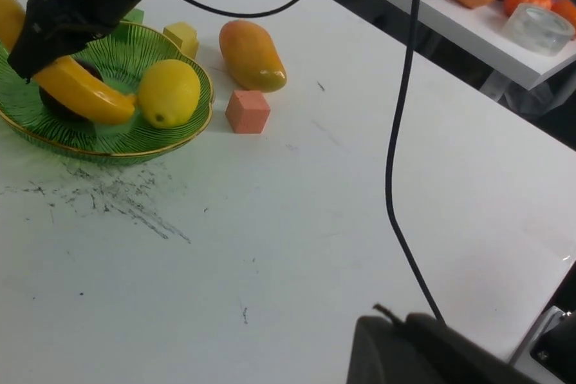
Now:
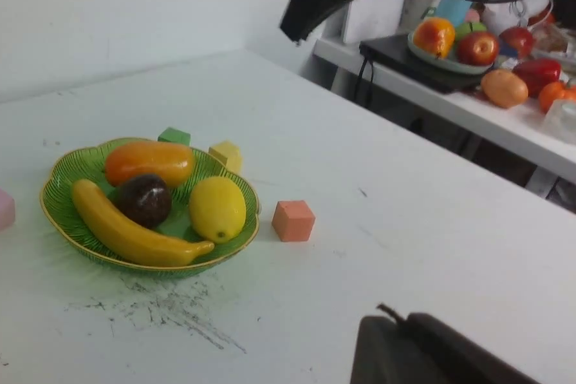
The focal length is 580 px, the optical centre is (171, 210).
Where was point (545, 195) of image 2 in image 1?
[497, 100]
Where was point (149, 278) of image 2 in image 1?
[93, 163]
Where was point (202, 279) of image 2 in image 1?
[149, 167]
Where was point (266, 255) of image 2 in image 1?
[217, 146]
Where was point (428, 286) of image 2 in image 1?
[375, 184]
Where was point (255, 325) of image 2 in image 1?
[200, 216]
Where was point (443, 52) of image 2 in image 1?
out of view
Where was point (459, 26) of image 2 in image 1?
out of view
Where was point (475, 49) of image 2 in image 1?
out of view
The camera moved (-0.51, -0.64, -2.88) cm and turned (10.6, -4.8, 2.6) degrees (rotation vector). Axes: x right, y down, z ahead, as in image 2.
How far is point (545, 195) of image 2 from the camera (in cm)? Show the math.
Match in image 1: (497, 100)
Lens distortion: small
Corrected for the turn = (497, 100) rotated by (-10.6, 4.8, -2.6) degrees = (553, 190)
Disparity in x = 553 − 545 = 8 px, too small to triangulate
Estimated depth ≈ 105.8 cm
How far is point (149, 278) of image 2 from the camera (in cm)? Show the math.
Match in image 1: (93, 163)
Lens distortion: small
Corrected for the turn = (93, 163) rotated by (-10.6, 4.8, -2.6) degrees = (142, 273)
Disparity in x = 142 − 149 = -7 px, too small to triangulate
Estimated depth ≈ 59.9 cm
